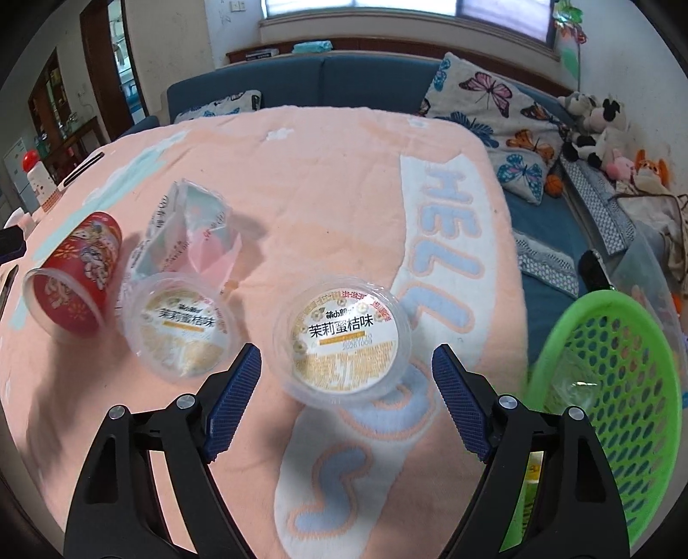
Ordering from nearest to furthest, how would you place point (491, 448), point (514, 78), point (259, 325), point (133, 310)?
point (491, 448) → point (133, 310) → point (259, 325) → point (514, 78)

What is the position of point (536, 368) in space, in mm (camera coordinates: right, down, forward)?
(111, 54, 119)

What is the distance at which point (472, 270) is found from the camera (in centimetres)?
18.3

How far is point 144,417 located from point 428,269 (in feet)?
0.61

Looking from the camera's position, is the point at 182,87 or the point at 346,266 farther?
the point at 182,87

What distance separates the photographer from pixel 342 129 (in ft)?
1.09

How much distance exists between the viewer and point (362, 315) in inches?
5.11

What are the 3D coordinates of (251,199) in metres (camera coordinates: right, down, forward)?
(-0.092, -0.075, 0.238)

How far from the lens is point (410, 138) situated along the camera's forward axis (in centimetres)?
31.6

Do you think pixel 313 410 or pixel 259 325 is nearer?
pixel 313 410

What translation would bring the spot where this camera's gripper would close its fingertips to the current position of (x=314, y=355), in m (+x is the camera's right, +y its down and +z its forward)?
(-0.017, 0.003, 0.001)

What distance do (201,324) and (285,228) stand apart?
0.11 meters

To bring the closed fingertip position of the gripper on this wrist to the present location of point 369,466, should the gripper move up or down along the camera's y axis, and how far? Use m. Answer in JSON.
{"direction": "down", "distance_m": 0.060}

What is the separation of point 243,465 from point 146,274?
0.13 meters

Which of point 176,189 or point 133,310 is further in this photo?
point 176,189

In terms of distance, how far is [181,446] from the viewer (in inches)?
1.94

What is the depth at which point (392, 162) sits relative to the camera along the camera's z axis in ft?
0.90

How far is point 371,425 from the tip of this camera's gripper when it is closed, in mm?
43

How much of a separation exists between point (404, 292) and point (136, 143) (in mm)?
692

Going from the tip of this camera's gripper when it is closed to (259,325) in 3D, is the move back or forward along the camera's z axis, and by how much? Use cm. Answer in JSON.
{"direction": "forward", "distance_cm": 3.0}

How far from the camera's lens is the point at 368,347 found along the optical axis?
12.2 centimetres

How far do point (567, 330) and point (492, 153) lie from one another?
0.86 m

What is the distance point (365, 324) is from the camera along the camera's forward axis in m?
0.13

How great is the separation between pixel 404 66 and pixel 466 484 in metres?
1.20

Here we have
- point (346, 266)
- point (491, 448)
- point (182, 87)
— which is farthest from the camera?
point (182, 87)

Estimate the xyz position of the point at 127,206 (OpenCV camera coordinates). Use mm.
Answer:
(-298, -97, 258)

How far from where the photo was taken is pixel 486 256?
7.51 inches
